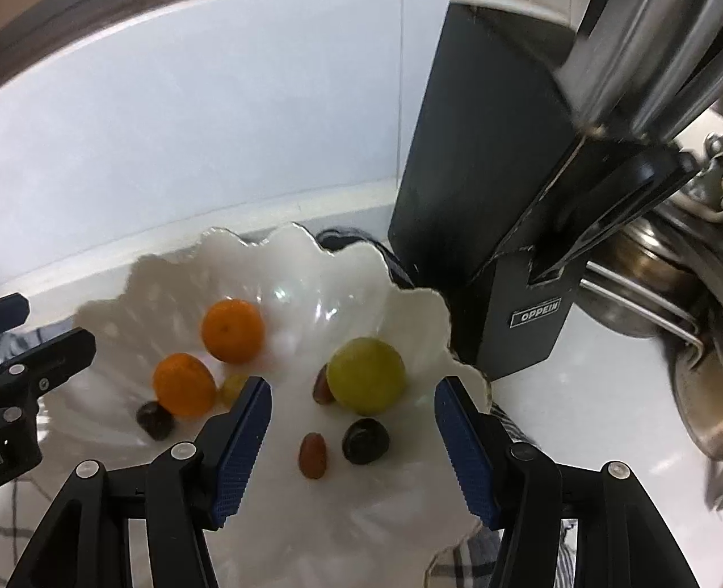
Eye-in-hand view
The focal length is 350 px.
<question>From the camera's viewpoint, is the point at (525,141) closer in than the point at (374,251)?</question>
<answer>yes</answer>
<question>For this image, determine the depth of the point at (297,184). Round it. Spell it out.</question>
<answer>twelve inches</answer>
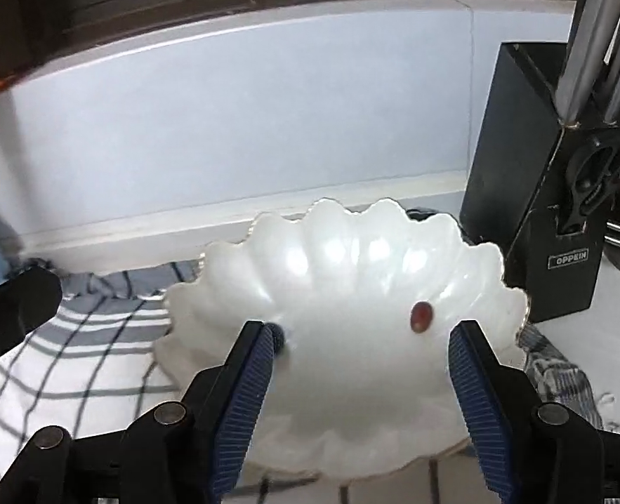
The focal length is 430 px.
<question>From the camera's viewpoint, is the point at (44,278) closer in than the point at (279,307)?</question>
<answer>yes</answer>
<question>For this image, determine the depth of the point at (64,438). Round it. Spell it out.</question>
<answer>three inches</answer>
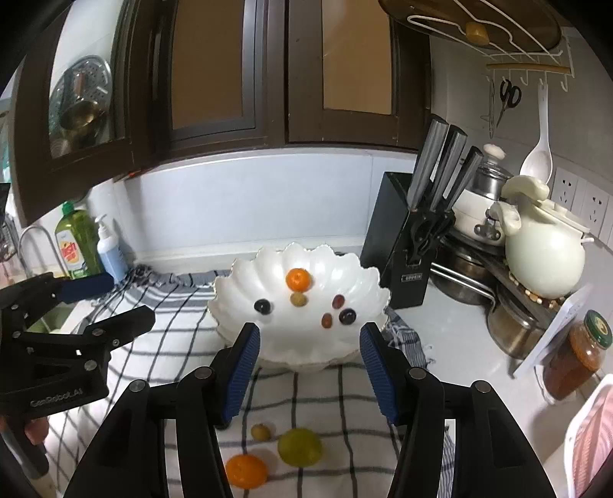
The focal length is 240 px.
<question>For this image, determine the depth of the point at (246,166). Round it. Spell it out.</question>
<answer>seventeen inches</answer>
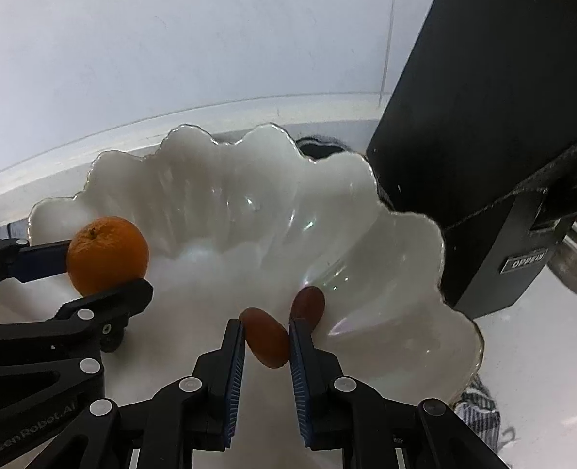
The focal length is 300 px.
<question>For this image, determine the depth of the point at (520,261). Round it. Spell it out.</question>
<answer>five inches</answer>
